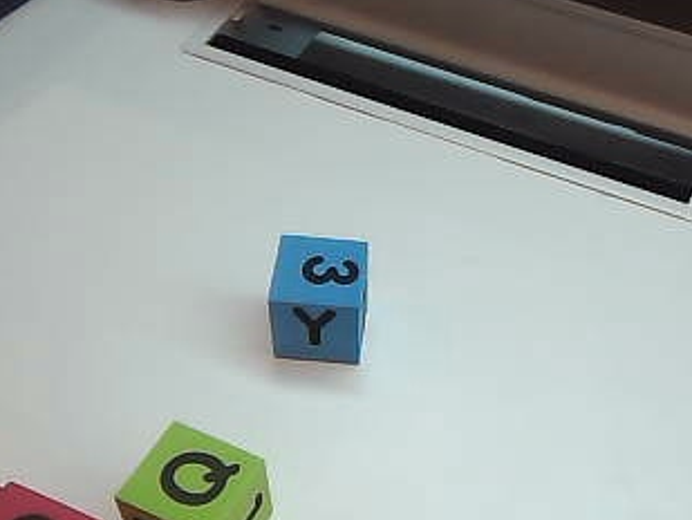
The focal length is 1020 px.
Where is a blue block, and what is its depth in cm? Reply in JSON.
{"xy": [319, 299], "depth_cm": 55.1}
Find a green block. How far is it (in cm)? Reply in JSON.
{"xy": [193, 503], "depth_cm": 47.3}
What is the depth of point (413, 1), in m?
0.763
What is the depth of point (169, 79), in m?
0.735
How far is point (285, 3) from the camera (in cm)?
79.5
